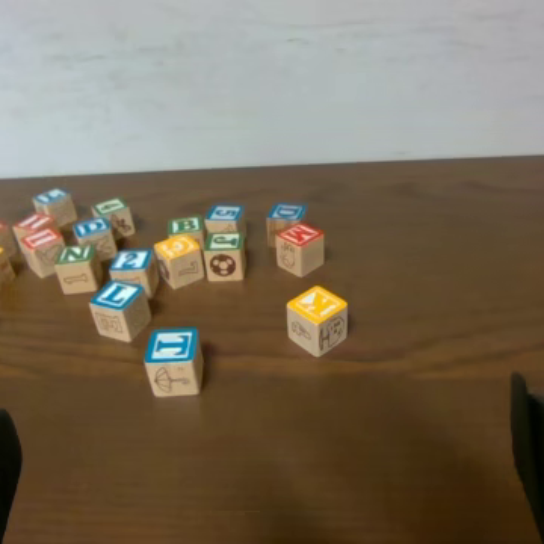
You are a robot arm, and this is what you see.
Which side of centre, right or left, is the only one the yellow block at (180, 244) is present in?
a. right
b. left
b. left
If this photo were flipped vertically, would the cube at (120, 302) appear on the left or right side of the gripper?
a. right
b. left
b. left
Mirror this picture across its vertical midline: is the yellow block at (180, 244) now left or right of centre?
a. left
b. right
b. right
